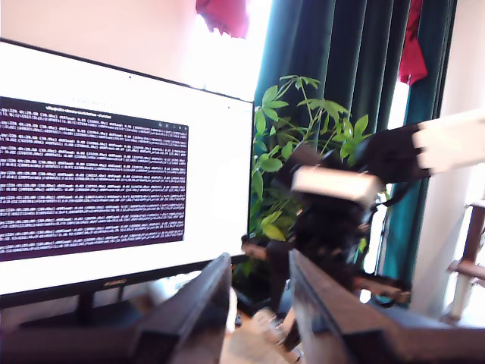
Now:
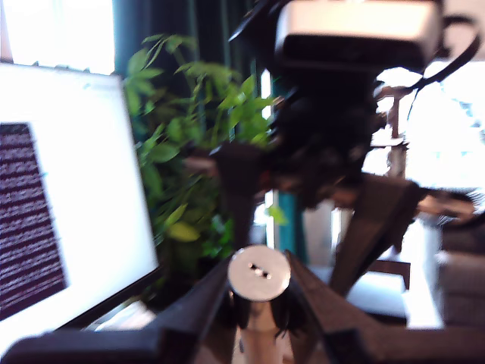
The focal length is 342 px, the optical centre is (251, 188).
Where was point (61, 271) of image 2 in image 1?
[182, 228]
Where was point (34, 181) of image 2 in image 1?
[181, 164]
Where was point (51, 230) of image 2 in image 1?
[183, 199]
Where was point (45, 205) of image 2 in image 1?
[185, 181]
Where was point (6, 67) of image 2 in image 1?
[184, 89]
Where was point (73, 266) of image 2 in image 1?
[190, 228]
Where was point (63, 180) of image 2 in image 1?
[199, 167]
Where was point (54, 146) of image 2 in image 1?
[199, 144]
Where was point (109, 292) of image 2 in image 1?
[208, 256]
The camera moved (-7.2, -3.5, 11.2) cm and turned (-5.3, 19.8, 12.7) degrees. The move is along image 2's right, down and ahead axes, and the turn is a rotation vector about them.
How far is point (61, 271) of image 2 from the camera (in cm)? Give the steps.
In image 1: (182, 228)
Lens distortion: small
Corrected for the turn = (182, 228) rotated by (5.3, -19.8, -12.7) degrees = (55, 230)
Disparity in y = 230 - 271 = -41 px
Pixels from centre = 230 - 188 = 42 px
Depth = (focal length · move down - pixels from centre · move ahead) / disparity = (342 · (-3.5) - 42 · 11.2) / (-41) = (-1197 - 470.4) / (-41) = -1667.4 / (-41) = 40.7 cm
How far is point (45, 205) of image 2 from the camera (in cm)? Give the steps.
In image 1: (185, 181)
Lens distortion: small
Corrected for the turn = (185, 181) rotated by (5.3, -19.8, -12.7) degrees = (44, 177)
Disparity in y = 177 - 205 = -28 px
Pixels from centre = 177 - 188 = -11 px
Depth = (focal length · move down - pixels from centre · move ahead) / disparity = (342 · (-3.5) - (-11) · 11.2) / (-28) = (-1197 - (-123.2)) / (-28) = -1073.8 / (-28) = 38.4 cm
